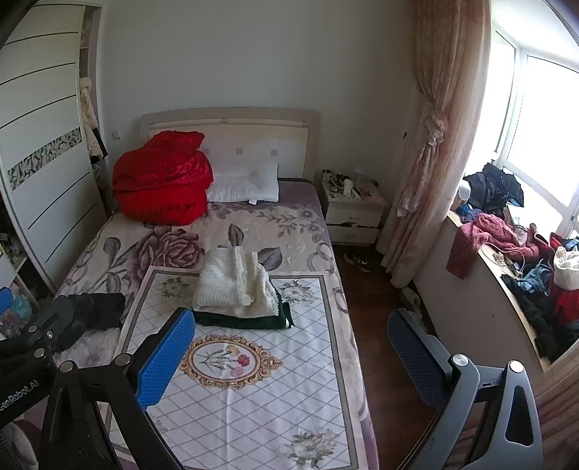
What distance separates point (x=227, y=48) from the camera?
Approx. 1395mm
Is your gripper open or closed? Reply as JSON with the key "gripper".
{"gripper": "open"}
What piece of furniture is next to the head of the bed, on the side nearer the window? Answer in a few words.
A white nightstand
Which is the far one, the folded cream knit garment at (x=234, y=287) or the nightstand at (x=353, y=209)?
The nightstand
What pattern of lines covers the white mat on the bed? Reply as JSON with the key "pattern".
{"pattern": "diamond lattice"}
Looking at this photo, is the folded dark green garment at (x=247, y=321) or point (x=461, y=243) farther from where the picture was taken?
Point (x=461, y=243)
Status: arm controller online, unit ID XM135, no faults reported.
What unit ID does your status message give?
The unit ID is XM135.
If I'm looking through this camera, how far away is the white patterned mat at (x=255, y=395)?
Approx. 690mm
